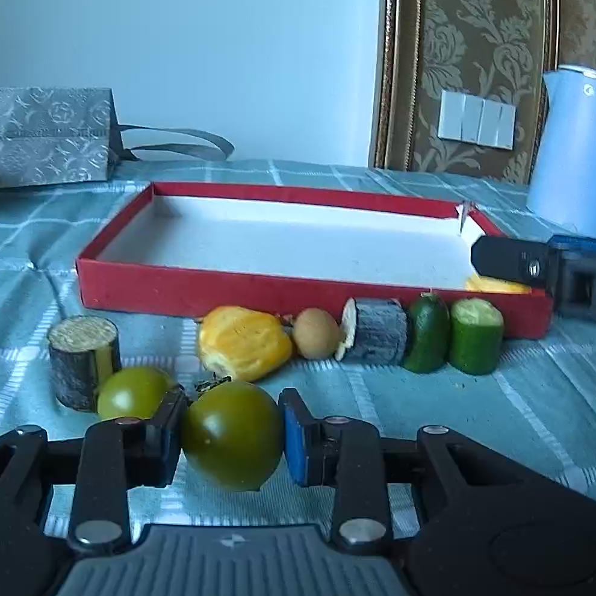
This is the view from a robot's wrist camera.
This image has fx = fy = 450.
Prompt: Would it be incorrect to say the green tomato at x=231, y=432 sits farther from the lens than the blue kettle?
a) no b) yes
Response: b

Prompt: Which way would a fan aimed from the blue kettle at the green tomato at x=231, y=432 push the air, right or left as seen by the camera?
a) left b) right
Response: a

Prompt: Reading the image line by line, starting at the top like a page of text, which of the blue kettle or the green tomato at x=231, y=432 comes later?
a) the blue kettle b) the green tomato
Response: b

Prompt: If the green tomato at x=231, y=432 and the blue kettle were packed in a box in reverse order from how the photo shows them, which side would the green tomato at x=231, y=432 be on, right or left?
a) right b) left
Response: a

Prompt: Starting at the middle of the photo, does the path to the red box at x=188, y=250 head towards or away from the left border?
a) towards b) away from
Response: a

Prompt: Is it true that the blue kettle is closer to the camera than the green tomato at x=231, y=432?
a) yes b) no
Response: b

